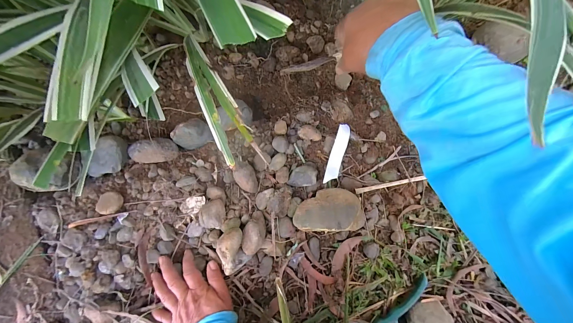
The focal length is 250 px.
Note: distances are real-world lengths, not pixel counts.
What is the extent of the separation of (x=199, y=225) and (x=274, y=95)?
303mm

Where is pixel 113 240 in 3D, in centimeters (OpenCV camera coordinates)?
(-30.4, 13.9, 43.8)

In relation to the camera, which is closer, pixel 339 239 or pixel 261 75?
pixel 339 239

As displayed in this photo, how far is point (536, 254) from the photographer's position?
17.2cm

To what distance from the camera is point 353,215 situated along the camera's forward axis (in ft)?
1.344

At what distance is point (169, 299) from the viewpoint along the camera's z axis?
403 millimetres

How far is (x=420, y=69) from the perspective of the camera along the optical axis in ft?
0.731

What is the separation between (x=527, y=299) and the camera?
0.187 m

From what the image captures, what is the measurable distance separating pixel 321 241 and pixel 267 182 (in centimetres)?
14.5

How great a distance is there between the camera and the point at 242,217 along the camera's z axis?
0.434 meters

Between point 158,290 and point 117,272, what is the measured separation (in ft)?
0.253

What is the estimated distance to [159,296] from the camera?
408 mm

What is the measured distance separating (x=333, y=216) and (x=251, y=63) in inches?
13.41

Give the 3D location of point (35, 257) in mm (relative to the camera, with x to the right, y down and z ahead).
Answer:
(-436, 167, 433)

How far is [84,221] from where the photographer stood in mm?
450

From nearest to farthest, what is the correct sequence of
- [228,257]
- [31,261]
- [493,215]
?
[493,215] < [228,257] < [31,261]

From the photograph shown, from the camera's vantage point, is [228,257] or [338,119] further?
[338,119]

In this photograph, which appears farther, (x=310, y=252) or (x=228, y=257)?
(x=310, y=252)

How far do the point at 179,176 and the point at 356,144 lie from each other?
34.2 centimetres

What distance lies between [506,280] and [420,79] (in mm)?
180

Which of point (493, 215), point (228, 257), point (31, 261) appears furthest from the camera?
point (31, 261)

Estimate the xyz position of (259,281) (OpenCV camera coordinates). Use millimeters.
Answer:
(-48, 214, 444)

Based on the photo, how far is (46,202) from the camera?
17.95 inches
